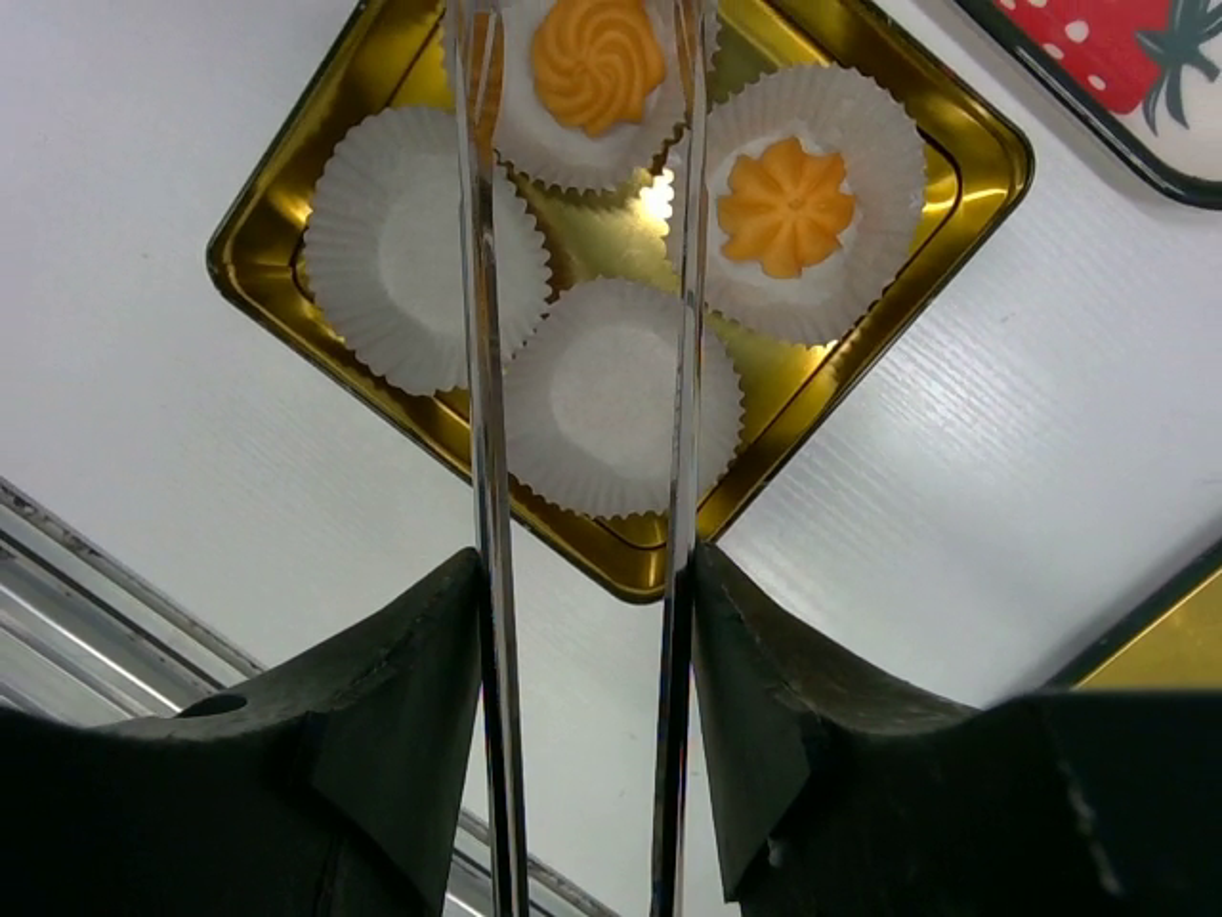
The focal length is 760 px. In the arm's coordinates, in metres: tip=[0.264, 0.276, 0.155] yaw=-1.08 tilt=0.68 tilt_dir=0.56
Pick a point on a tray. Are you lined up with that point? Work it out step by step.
Tray: pixel (384, 62)
Spot straight below the gripper: (617, 456)
Error right in the image: about -0.066 m
Error up in the image: about 0.122 m
Image right, in the arm's axes = (cos(yaw), sin(yaw)) = (cos(-1.08), sin(-1.08)) = (0.471, -0.882)
Image up, in the arm's axes = (-sin(yaw), cos(yaw)) = (0.882, 0.471)
Move = error right * image right + error up * image up = -0.066 * (0.471, -0.882) + 0.122 * (0.882, 0.471) = (0.077, 0.116) m
New position = tip + move = (0.264, 0.276) + (0.077, 0.116) = (0.341, 0.392) m
Distance to move = sqrt(0.077^2 + 0.116^2) = 0.139 m
Lined up (within 0.02 m)? 0.139 >= 0.02, so no
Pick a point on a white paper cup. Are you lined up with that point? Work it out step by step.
White paper cup: pixel (384, 253)
Spot straight below the gripper: (617, 456)
Error right in the image: about -0.080 m
Error up in the image: about 0.069 m
Image right, in the arm's axes = (cos(yaw), sin(yaw)) = (cos(-1.08), sin(-1.08)) = (0.471, -0.882)
Image up, in the arm's axes = (-sin(yaw), cos(yaw)) = (0.882, 0.471)
Move = error right * image right + error up * image up = -0.080 * (0.471, -0.882) + 0.069 * (0.882, 0.471) = (0.023, 0.103) m
New position = tip + move = (0.264, 0.276) + (0.023, 0.103) = (0.287, 0.379) m
Distance to move = sqrt(0.023^2 + 0.103^2) = 0.106 m
Lined up (within 0.02 m)? 0.106 >= 0.02, so no
